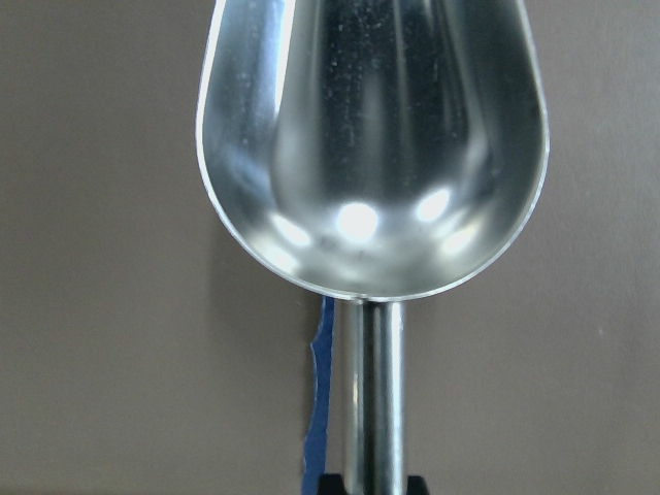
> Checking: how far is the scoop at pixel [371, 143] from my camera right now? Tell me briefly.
Estimated at 0.138m.
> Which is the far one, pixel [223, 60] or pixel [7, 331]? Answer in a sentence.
Pixel [7, 331] is farther.
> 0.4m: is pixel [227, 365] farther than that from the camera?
nope
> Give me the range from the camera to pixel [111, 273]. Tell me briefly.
Approximately 0.208m.
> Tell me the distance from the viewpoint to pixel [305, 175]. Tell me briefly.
Somewhere near 0.137m.
